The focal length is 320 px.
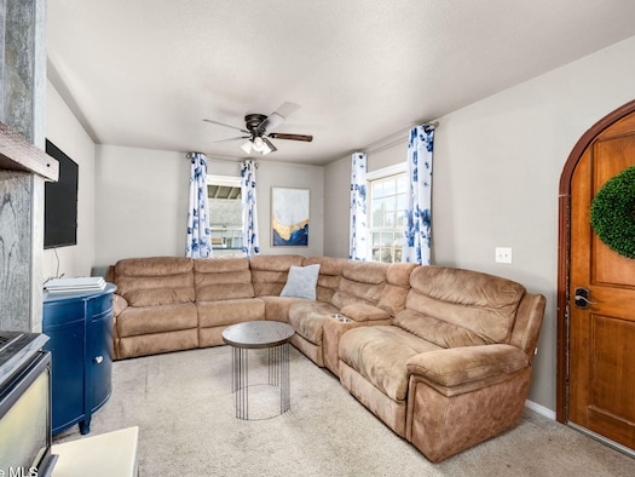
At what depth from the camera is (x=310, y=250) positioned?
5.65 meters

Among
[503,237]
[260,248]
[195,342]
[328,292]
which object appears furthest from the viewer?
[260,248]

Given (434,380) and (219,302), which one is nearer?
(434,380)

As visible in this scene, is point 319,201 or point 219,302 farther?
point 319,201

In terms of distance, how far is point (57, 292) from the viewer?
206 cm

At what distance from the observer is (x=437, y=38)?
205cm

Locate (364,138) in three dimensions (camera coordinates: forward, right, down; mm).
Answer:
(4120, 586, -1268)

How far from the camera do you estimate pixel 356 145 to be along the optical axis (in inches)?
176

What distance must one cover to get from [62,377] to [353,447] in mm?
1923

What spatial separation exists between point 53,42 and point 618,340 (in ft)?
13.5

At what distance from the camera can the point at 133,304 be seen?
3736 millimetres

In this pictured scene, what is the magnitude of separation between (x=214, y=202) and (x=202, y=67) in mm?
2913

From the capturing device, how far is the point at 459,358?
6.39 feet

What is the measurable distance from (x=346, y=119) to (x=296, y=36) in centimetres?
150

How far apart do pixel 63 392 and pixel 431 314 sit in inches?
110

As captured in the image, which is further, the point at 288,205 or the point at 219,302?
the point at 288,205

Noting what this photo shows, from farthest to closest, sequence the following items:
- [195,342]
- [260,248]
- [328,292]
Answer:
[260,248], [328,292], [195,342]

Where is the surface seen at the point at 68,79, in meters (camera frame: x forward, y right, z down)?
(2.44, -1.99, -1.27)

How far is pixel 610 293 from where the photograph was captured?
2.23m

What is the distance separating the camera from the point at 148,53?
2.14 m

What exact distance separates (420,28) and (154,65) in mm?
1842

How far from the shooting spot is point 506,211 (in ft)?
9.22

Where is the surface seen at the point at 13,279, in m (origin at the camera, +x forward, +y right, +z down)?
(0.95, -0.95, 0.13)
